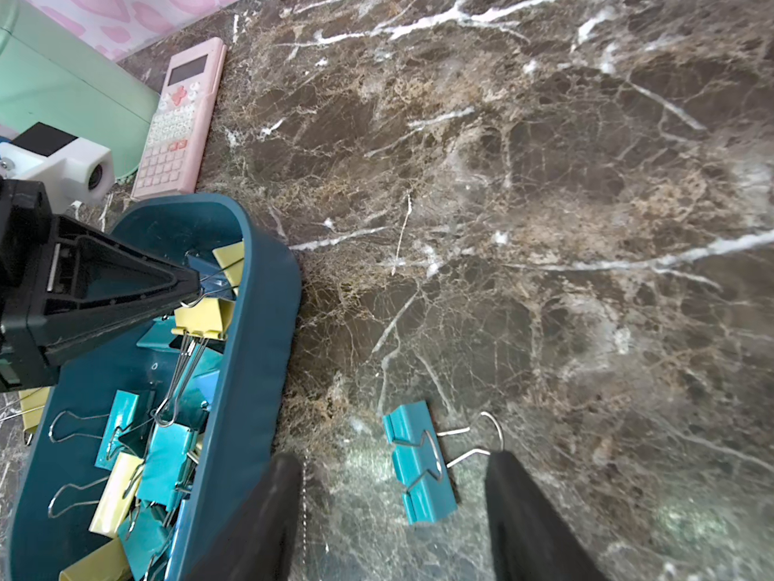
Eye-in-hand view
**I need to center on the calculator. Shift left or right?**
Left, as far as I can tell.

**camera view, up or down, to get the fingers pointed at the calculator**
It has to go up to point at the calculator.

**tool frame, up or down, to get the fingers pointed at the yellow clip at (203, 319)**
In the gripper's own frame, the vertical direction toward the yellow clip at (203, 319) is down.

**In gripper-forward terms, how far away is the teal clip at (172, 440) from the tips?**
Estimated 4.4 inches.

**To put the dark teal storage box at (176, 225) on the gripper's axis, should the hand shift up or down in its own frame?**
In gripper coordinates, the vertical direction toward the dark teal storage box at (176, 225) is down.

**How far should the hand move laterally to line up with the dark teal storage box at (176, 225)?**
Probably 6.5 inches left.

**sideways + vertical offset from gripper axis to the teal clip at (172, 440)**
The alignment correction needed for the teal clip at (172, 440) in the gripper's frame is 5.5 inches left and 5.0 inches down.

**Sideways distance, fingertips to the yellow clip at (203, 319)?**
5.2 inches left.

